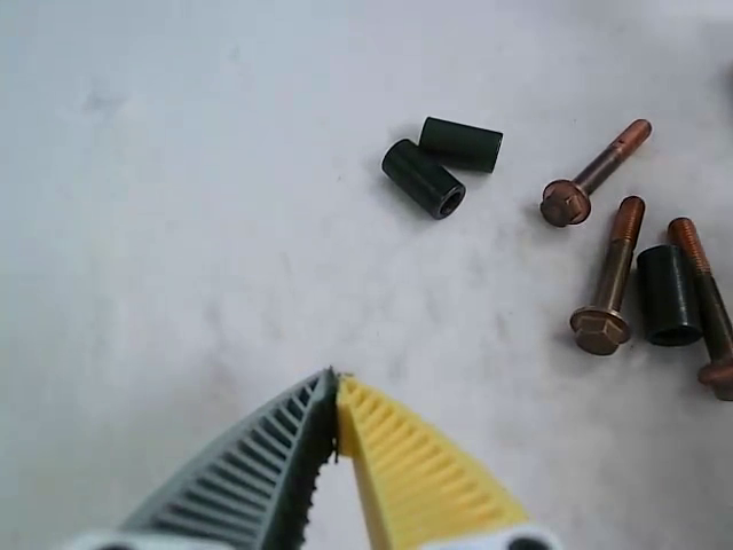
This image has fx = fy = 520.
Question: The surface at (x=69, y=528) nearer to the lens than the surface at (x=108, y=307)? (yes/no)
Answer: yes

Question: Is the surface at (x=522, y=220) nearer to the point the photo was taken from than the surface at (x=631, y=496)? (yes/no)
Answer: no

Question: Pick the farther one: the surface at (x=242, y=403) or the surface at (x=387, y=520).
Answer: the surface at (x=242, y=403)

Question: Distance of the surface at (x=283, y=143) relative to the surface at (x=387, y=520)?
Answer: 0.182 m

